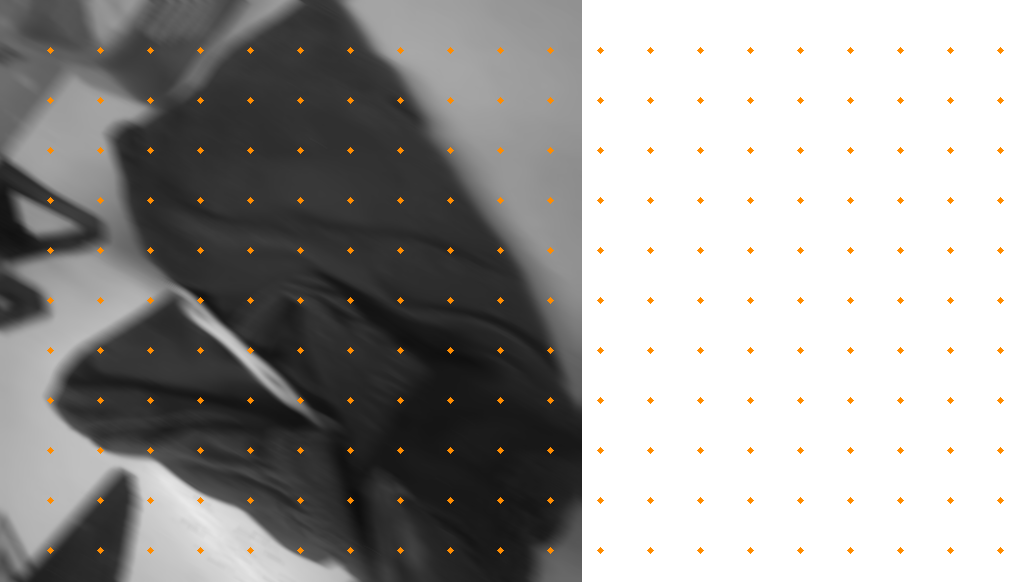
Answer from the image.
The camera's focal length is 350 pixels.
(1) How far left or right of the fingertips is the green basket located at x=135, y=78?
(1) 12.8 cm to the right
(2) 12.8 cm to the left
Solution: (2) 12.8 cm to the left
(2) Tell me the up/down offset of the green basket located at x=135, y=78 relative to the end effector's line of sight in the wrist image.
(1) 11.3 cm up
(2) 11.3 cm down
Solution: (1) 11.3 cm up
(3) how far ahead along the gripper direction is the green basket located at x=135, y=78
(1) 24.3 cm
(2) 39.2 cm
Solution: (2) 39.2 cm
